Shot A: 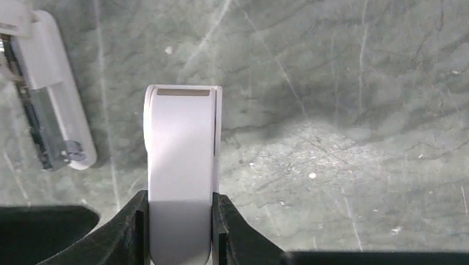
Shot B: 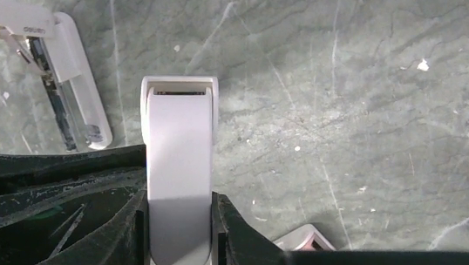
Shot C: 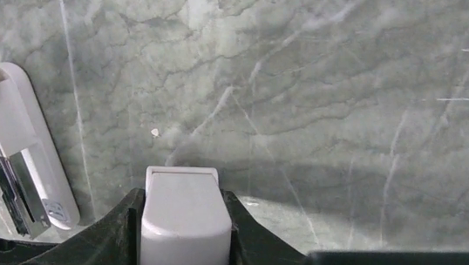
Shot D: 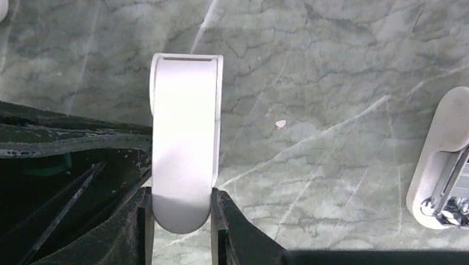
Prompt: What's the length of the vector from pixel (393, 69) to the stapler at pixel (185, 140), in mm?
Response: Approximately 94 millimeters

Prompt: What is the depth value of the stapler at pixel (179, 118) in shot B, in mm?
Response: Approximately 126 millimeters

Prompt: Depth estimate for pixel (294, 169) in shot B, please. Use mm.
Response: Approximately 240 millimeters

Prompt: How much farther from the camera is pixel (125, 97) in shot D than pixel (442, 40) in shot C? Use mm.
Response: 65 millimeters

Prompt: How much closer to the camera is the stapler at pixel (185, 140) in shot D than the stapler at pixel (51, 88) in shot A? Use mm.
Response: 94 millimeters

